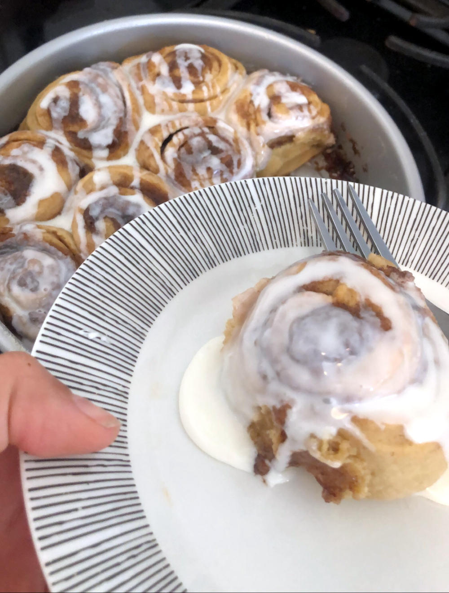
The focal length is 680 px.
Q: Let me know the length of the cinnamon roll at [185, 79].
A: Around 5.9 centimetres.
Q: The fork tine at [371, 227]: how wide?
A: Around 0.4 centimetres.
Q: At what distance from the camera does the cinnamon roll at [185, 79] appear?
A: Around 35.3 centimetres.
